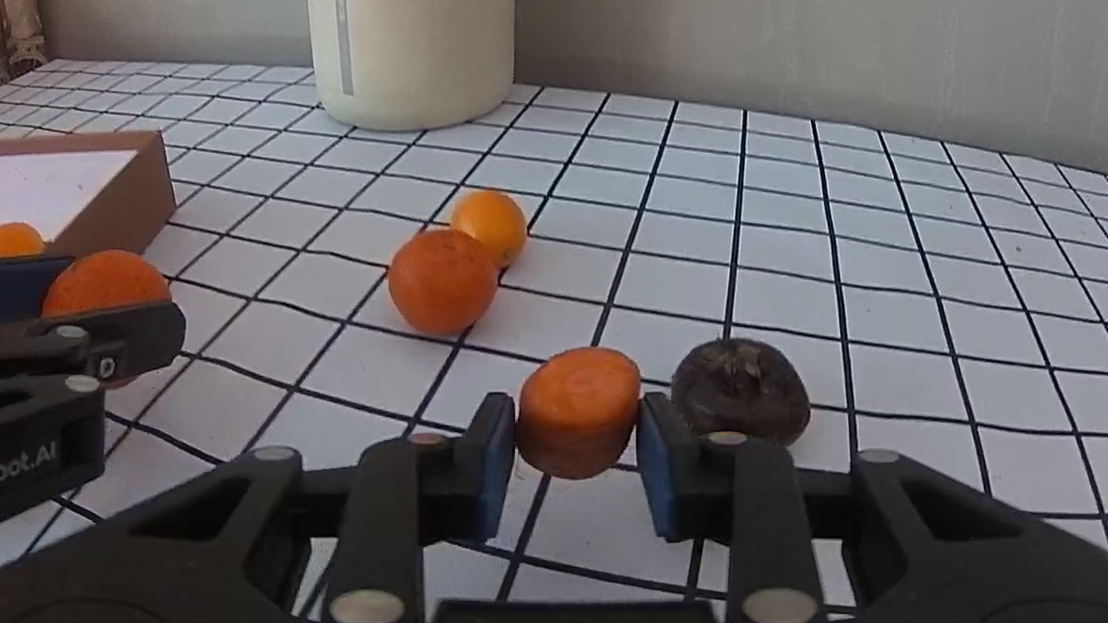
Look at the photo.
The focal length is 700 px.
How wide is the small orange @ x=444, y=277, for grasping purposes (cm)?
3.8cm.
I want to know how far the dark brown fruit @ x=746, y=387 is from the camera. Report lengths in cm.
20.2cm.
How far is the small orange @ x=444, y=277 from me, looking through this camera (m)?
0.243m.
